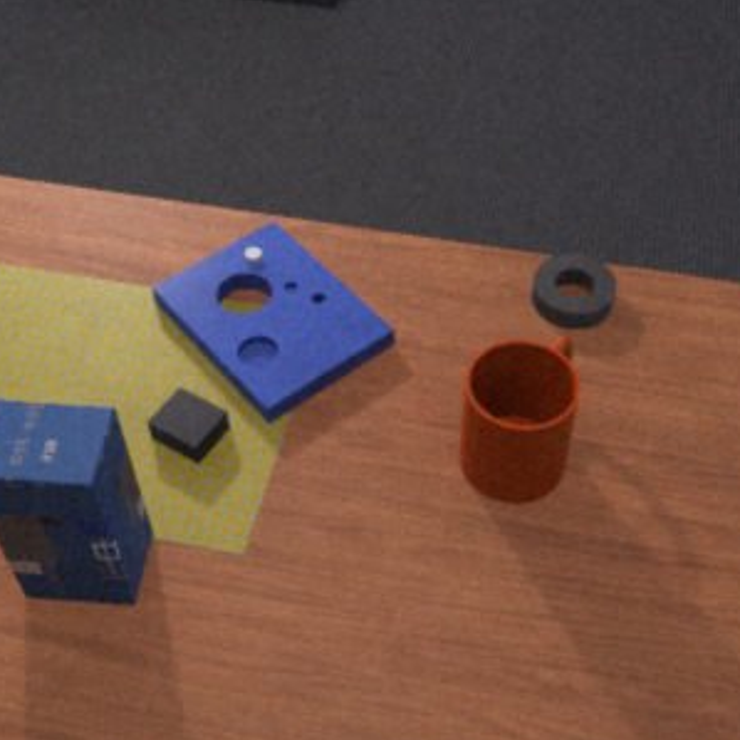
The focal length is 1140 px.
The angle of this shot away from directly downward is 39°.
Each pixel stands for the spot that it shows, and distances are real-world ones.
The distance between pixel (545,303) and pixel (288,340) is 20.6 centimeters.
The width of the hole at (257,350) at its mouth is 3.1 centimeters.
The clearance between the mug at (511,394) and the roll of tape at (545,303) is 6.8 centimeters.
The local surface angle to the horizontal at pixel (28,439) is 0°.
